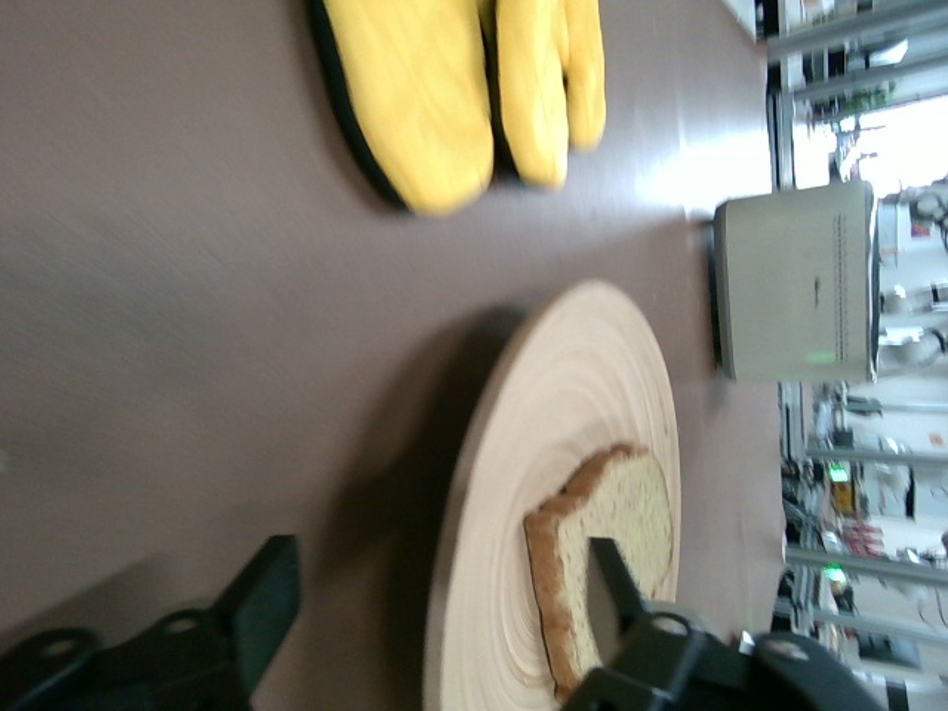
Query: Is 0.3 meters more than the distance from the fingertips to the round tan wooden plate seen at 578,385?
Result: yes
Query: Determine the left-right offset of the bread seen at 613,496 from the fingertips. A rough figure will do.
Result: It's 0.09 meters right.
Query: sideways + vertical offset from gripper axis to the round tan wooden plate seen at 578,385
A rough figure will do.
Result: Move the gripper 0.07 meters right and 0.03 meters up.
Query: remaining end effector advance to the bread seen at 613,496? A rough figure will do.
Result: Approx. 0.18 meters.
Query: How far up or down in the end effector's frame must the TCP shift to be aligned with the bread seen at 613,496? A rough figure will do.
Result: For the arm to point straight at the bread seen at 613,496, its up/down shift in gripper coordinates is 0.04 meters down.
